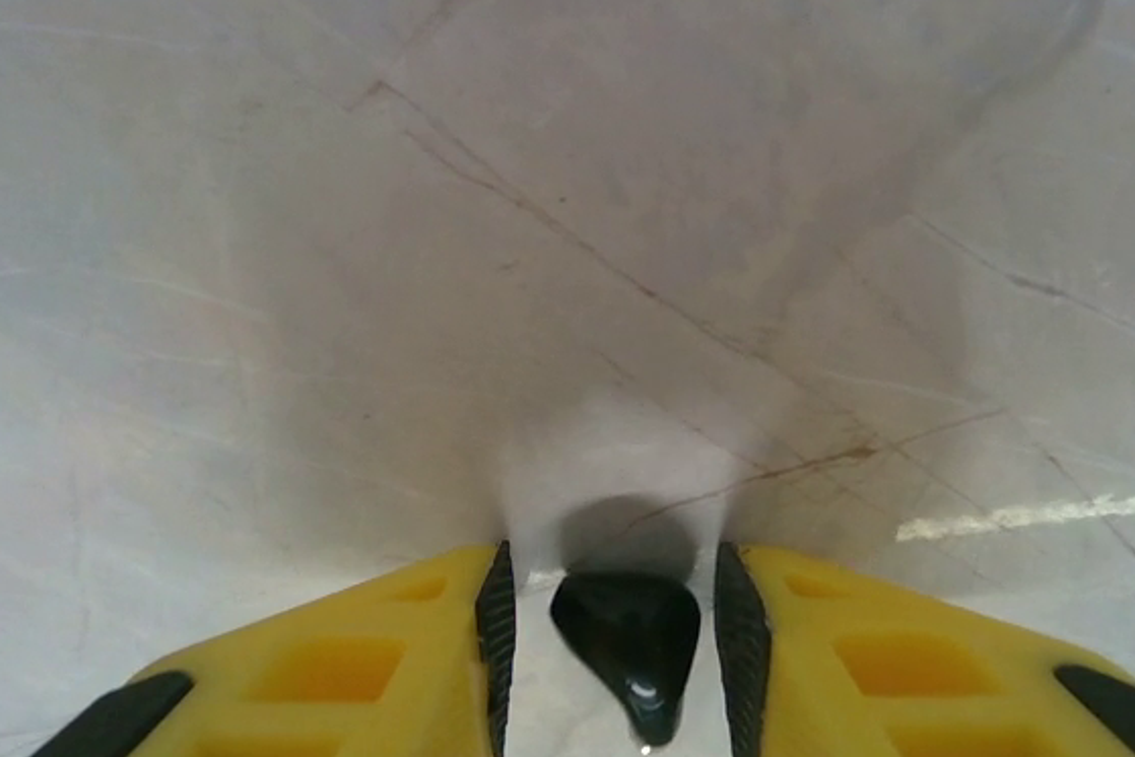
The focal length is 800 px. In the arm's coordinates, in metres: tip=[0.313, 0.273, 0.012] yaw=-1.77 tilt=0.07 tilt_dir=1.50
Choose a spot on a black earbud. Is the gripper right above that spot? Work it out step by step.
Black earbud: pixel (630, 650)
Spot straight below the gripper: (614, 585)
Gap right in the picture: about 0.002 m
Gap up in the picture: about -0.002 m
Picture right, in the arm's axes = (cos(yaw), sin(yaw)) = (cos(-1.77), sin(-1.77)) = (-0.198, -0.980)
Picture up, in the arm's axes = (-sin(yaw), cos(yaw)) = (0.980, -0.198)
Move = gap right * picture right + gap up * picture up = 0.002 * (-0.198, -0.980) + (-0.002) * (0.980, -0.198) = (-0.002, -0.002) m
Goal = tip + move = (0.313, 0.273) + (-0.002, -0.002) = (0.311, 0.271) m
Length of the move = sqrt((-0.002)^2 + (-0.002)^2) = 0.003 m
Lined up (within 0.02 m)? 0.003 < 0.02, so yes
